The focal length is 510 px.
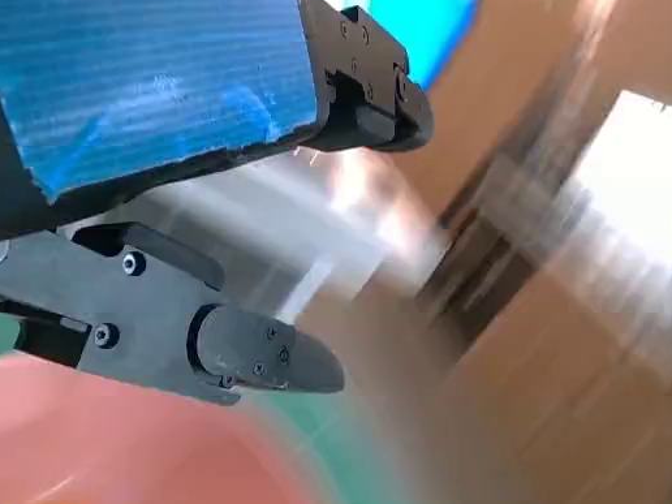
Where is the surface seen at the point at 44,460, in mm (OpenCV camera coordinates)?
(-133, 95, 226)

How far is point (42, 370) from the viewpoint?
22.2 centimetres

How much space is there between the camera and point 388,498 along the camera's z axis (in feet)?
1.41

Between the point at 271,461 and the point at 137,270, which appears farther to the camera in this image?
the point at 271,461

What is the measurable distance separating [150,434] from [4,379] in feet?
0.25

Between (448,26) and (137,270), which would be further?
(448,26)

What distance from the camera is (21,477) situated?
0.21 metres

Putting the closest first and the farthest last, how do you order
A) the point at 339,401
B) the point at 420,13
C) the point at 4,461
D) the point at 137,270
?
the point at 137,270 < the point at 4,461 < the point at 339,401 < the point at 420,13

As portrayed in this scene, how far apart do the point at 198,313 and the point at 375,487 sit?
391 mm

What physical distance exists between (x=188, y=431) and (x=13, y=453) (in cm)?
7.7

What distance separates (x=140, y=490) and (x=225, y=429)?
5.1cm

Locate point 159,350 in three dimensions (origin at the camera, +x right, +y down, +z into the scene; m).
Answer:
(-0.031, 0.017, 0.088)

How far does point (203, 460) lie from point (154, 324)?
0.20 metres

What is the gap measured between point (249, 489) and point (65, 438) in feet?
0.30

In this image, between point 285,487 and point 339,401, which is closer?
point 285,487

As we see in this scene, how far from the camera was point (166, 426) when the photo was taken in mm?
255

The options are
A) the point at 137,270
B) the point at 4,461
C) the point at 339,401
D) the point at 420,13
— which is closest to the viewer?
the point at 137,270

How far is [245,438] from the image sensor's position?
25.5 centimetres

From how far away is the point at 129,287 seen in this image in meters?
0.08

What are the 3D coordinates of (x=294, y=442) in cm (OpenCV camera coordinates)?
(-3.4, 16.0, 42.1)

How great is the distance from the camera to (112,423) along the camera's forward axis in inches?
9.71

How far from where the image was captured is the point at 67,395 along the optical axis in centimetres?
23.3

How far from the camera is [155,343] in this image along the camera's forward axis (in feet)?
0.29
